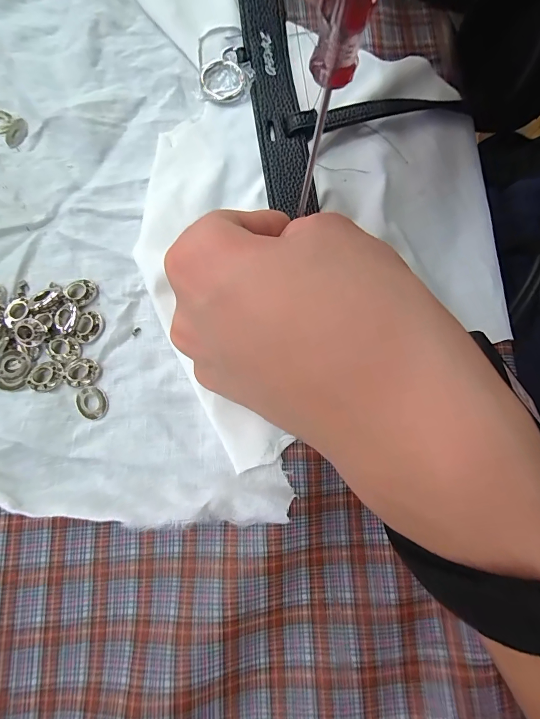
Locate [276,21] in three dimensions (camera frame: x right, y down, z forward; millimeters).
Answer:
(4, -205, 197)

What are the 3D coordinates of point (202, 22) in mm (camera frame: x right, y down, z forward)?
(-41, -207, 200)

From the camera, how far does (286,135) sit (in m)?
0.18

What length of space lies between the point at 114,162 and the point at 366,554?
246 mm

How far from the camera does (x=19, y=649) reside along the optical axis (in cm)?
14.3

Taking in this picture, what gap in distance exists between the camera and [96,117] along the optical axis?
18.6 cm

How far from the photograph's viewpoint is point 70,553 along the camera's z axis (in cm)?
15.0

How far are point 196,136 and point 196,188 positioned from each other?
0.116ft

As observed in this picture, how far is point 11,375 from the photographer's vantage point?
0.526 feet

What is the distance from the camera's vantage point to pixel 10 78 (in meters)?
0.19

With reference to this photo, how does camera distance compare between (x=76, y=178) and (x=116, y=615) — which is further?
(x=76, y=178)

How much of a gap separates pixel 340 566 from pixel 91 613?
11.4cm

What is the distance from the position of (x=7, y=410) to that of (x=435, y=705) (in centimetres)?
23.1

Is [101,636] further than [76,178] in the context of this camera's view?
No

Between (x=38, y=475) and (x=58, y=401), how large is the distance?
0.115ft

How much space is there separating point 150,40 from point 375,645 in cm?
35.0

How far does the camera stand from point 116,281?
170 mm

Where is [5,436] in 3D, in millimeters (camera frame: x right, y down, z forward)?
(-119, 35, 147)

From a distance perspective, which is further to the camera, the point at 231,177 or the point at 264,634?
the point at 231,177

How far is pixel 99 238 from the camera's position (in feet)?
0.57

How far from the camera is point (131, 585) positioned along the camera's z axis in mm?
149
